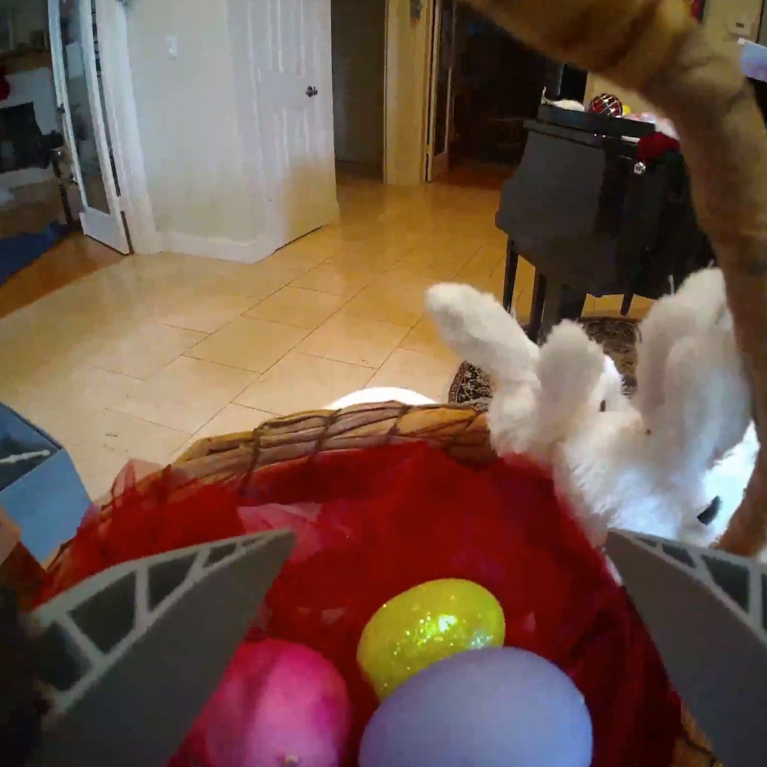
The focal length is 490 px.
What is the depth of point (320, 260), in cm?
285.0
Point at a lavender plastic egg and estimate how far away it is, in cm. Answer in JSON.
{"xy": [474, 742], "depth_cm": 8.9}
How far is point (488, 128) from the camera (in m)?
4.284
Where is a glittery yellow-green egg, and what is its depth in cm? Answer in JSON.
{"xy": [432, 628], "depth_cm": 12.3}
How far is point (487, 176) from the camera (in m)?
4.838
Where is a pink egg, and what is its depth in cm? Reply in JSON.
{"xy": [276, 717], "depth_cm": 10.2}
